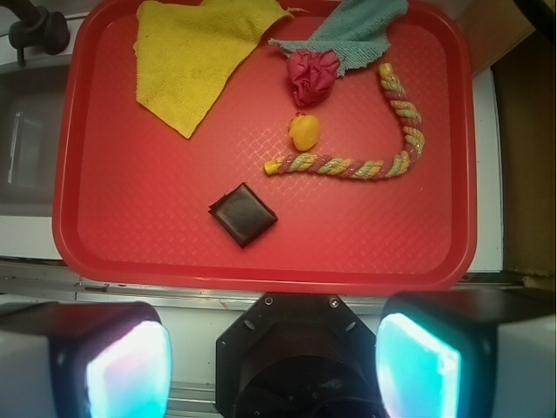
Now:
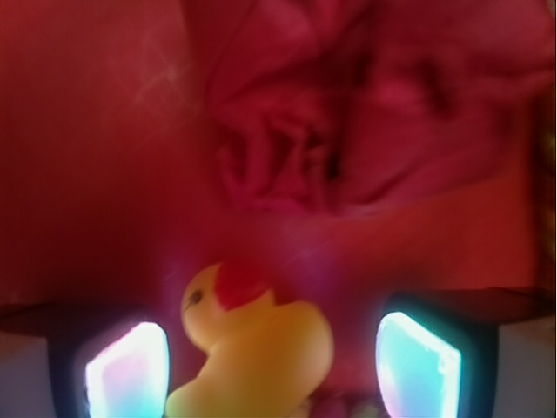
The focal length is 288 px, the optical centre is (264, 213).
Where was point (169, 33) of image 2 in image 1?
[281, 78]
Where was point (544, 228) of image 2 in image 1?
[393, 106]
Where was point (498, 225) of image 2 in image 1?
[374, 108]
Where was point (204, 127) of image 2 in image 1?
[289, 94]
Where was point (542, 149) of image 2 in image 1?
[382, 84]
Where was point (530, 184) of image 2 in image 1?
[384, 95]
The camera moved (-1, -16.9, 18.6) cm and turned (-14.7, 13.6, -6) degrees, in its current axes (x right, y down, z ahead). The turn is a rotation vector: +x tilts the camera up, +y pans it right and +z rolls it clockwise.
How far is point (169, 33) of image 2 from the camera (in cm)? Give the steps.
In image 1: (281, 78)
Lens distortion: too large to triangulate
Depth by eye ≈ 5.4 cm
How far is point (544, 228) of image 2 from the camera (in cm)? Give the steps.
In image 1: (393, 106)
Lens distortion: too large to triangulate
Depth by eye ≈ 7.9 cm
